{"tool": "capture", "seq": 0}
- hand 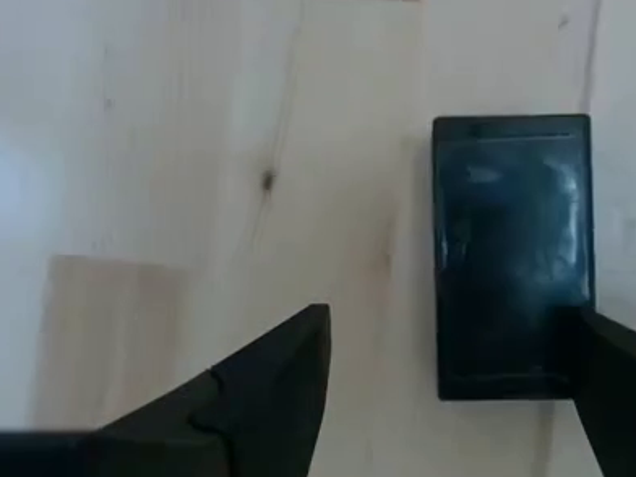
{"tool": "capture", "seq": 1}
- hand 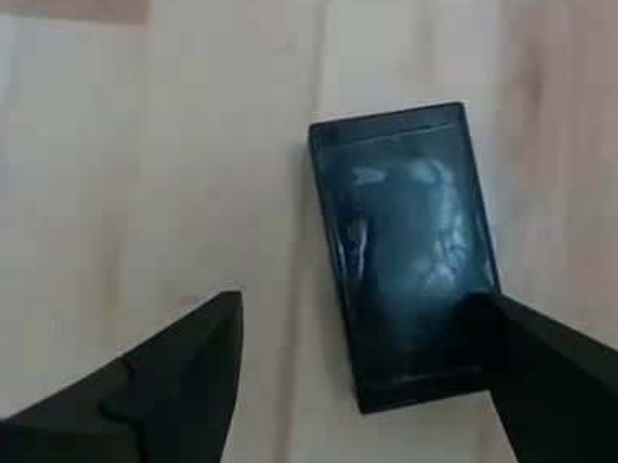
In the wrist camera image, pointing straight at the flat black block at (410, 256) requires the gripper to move up.
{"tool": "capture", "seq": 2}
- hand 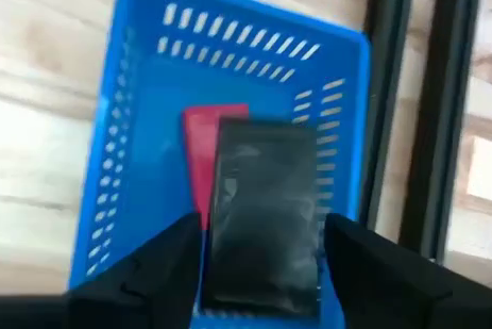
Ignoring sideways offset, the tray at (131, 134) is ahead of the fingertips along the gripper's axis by 81 mm.
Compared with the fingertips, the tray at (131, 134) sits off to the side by 64 mm to the left.
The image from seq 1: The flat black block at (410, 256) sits 102 mm from the camera.
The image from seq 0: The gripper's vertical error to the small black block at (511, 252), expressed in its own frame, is 17 mm up.
